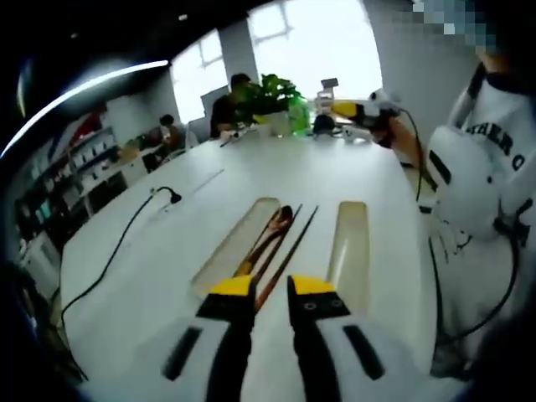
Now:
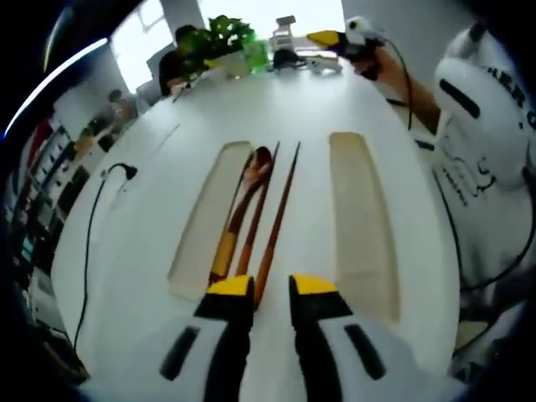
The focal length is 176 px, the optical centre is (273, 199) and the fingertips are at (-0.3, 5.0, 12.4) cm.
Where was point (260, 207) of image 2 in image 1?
[275, 251]
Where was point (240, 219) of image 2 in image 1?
[258, 255]
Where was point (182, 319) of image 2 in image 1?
[185, 319]
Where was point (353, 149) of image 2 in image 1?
[356, 217]
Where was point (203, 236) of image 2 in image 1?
[227, 260]
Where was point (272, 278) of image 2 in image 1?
[272, 298]
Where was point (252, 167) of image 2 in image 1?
[276, 219]
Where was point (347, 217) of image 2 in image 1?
[338, 268]
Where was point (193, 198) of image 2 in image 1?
[225, 232]
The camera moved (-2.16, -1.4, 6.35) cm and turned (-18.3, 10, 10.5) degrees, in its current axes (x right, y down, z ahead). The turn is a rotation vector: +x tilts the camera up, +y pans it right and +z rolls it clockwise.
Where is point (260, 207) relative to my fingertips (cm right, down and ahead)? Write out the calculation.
In image 1: (275, 251)
Lens distortion: too large to triangulate
Depth by eye ≈ 20.0 cm
Right of the camera = (x - centre x) · depth / focal length = (260 - 273) · 20.0 / 176 = -1.5 cm
Down from the camera = (y - centre y) · depth / focal length = (207 - 199) · 20.0 / 176 = 0.9 cm
From the fingertips = (right, down, depth) - fingertips = (-1.5, 0.9, 20.0) - (-0.3, 5.0, 12.4) = (-1.2, -4.1, 7.6) cm
Is that point where the fingertips would close? no
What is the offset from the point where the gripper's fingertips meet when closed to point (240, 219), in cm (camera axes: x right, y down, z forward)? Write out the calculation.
In image 1: (258, 255)
Lens distortion: too large to triangulate
Depth by eye ≈ 19.5 cm
Right of the camera = (x - centre x) · depth / focal length = (240 - 273) · 19.5 / 176 = -3.7 cm
Down from the camera = (y - centre y) · depth / focal length = (219 - 199) · 19.5 / 176 = 2.2 cm
From the fingertips = (right, down, depth) - fingertips = (-3.7, 2.2, 19.5) - (-0.3, 5.0, 12.4) = (-3.4, -2.8, 7.1) cm
Is that point where the fingertips would close? no
